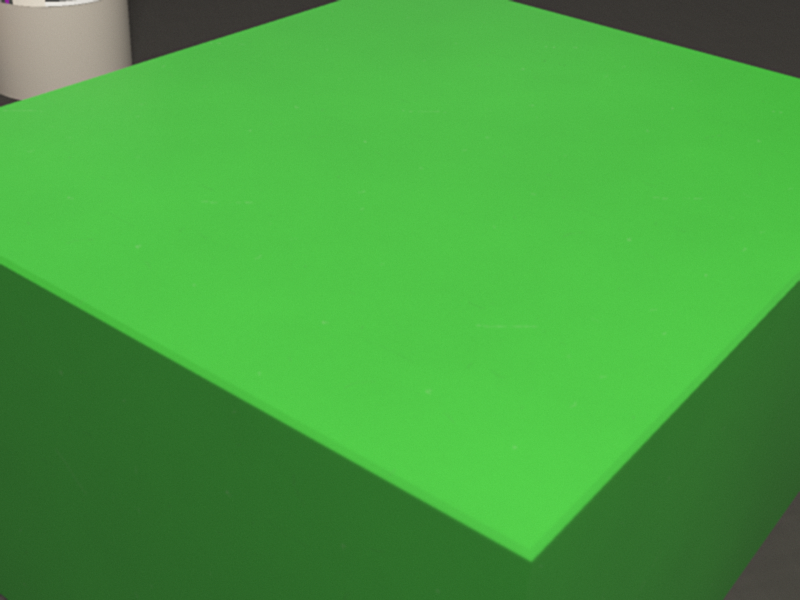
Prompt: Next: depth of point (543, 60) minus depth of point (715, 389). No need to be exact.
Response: 4 inches

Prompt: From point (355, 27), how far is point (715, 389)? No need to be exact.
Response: 6 inches

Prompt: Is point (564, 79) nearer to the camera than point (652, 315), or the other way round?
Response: Point (652, 315)

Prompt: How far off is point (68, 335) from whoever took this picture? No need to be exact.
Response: 7 inches

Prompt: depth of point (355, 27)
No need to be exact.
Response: 11 inches

